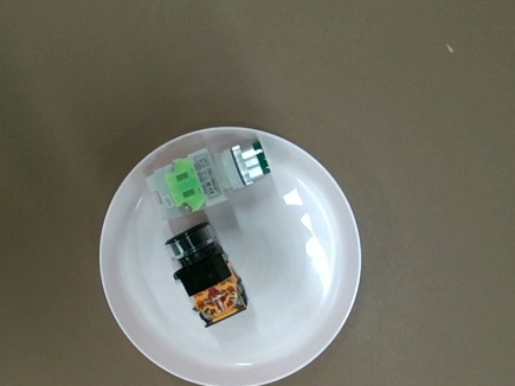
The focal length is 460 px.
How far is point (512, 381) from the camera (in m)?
0.330
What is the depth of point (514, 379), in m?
0.329
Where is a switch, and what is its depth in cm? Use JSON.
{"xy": [208, 179], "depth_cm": 30.4}
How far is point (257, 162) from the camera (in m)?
0.302
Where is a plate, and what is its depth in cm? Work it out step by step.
Location: (302, 282)
Edges: (100, 257), (361, 257)
Span in pixels = 361 − 100 = 261 px
Actual span ≈ 18.6 cm
Depth = focal length × actual span / span in pixels = 460 × 18.6 / 261 = 32.8 cm
